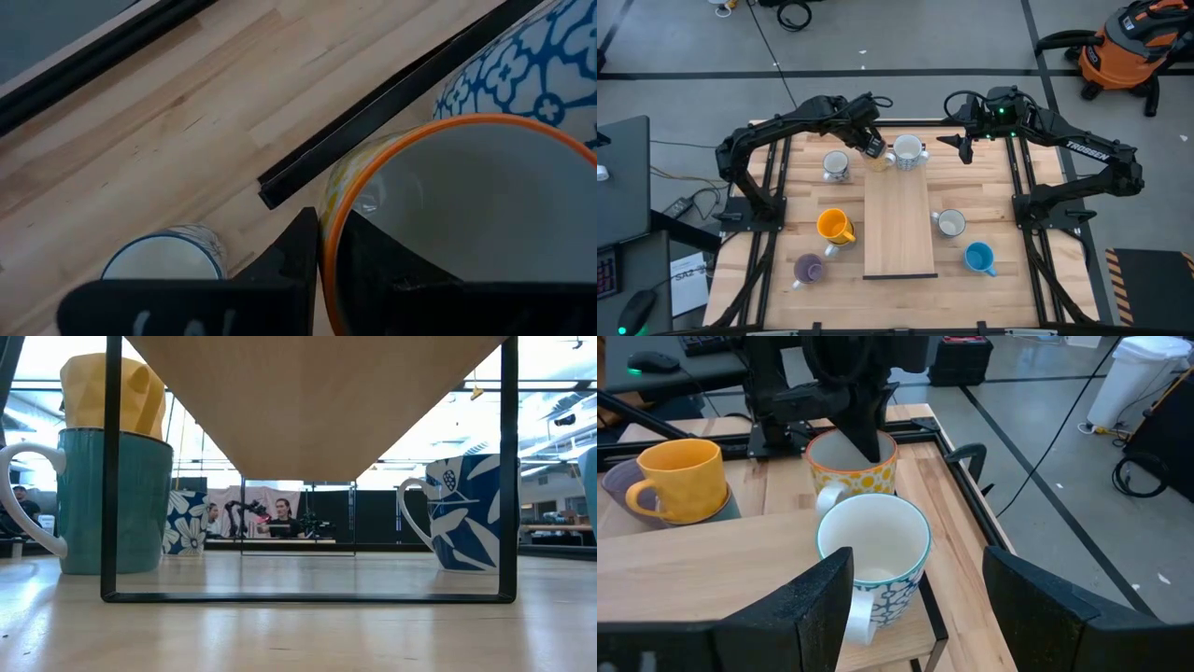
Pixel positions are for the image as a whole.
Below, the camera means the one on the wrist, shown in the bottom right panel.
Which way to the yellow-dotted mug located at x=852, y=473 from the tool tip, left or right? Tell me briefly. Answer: Left for the yellow-dotted mug located at x=852, y=473.
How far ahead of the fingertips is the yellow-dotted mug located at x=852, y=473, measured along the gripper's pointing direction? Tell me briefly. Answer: 6 inches in the pointing direction.
